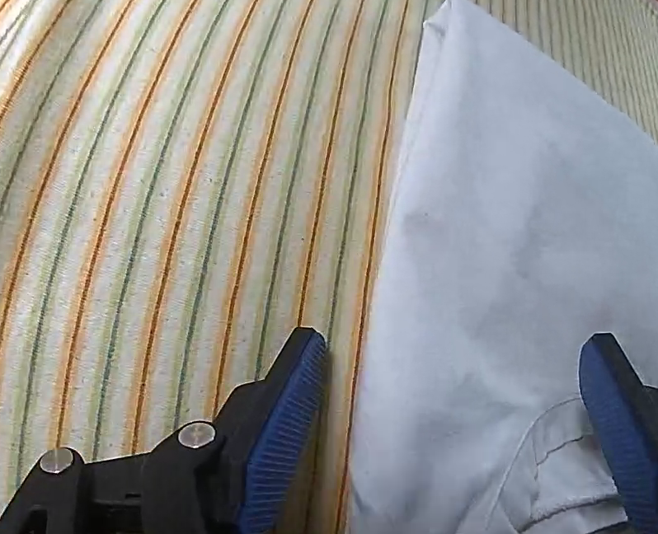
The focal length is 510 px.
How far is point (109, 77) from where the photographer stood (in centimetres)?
11.7

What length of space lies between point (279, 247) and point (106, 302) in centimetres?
4.7

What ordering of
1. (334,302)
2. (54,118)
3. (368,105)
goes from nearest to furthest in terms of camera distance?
(54,118)
(334,302)
(368,105)

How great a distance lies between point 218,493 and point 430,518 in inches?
2.42

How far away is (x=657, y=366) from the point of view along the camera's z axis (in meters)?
0.161

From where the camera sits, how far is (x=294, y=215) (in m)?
0.134

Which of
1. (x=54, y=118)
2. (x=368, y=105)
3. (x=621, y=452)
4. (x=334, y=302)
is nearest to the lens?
(x=621, y=452)

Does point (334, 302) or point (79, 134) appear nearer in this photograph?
point (79, 134)

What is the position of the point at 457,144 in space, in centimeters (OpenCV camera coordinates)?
(3.9, -3.7, 14.8)

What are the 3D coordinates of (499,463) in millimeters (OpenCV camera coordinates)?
(42, 54, 123)

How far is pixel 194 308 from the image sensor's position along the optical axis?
0.116 metres

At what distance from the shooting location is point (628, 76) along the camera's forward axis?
264 mm

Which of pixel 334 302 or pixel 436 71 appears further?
pixel 436 71

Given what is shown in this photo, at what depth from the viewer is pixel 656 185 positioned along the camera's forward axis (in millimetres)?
186

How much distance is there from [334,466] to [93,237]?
79 millimetres

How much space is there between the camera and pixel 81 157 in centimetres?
11.0

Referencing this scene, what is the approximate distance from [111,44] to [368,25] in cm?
9.0

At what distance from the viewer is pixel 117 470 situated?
0.268ft

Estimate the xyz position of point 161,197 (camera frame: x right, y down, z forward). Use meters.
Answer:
(-0.042, -0.016, 0.118)

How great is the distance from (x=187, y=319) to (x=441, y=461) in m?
0.070

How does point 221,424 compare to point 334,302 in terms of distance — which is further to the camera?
point 334,302

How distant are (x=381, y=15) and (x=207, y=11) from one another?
0.068m

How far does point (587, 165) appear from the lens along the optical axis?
0.553 ft
